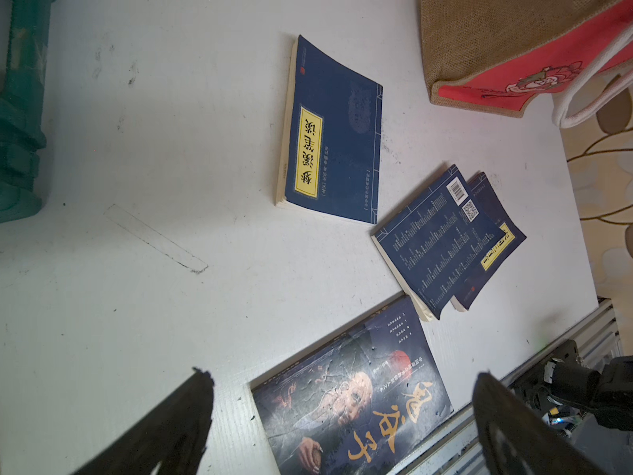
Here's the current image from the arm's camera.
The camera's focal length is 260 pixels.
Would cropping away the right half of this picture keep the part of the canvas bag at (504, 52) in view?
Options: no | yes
no
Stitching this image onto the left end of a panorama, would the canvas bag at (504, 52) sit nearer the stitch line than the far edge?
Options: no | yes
yes
